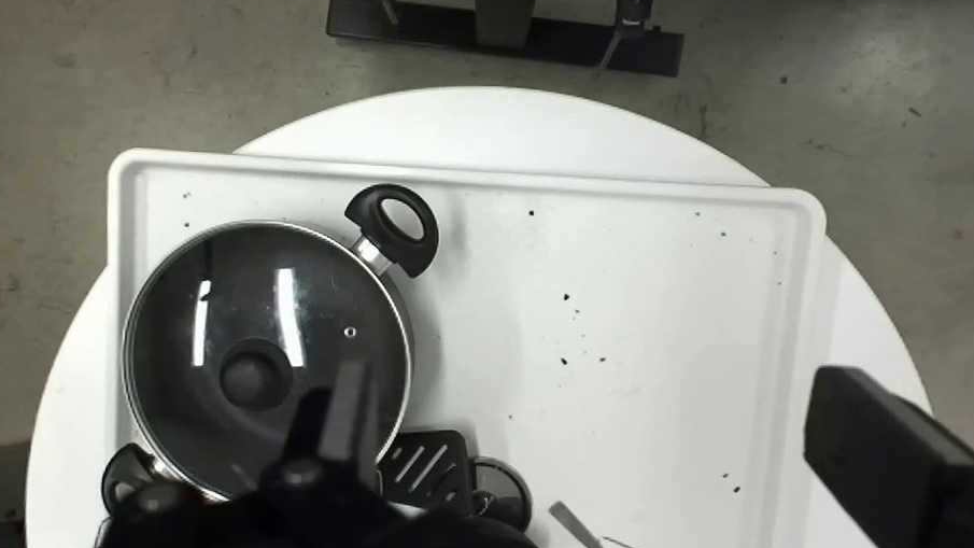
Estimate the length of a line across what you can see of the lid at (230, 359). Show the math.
Actual size ≈ 23.8 cm
Edge pixels: (131, 402), (387, 293)
Size in pixels = √((387 - 131)² + (402 - 293)²) = 278 px
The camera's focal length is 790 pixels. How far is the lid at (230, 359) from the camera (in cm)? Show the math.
Distance from the camera = focal length · actual size / size in pixels = 790 · 23.8 / 278 = 67.6 cm
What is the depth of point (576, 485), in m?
0.743
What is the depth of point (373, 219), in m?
0.628
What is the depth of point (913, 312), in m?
1.463
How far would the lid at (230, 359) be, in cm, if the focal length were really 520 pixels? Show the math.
Distance from the camera = focal length · actual size / size in pixels = 520 · 23.8 / 278 = 44.5 cm
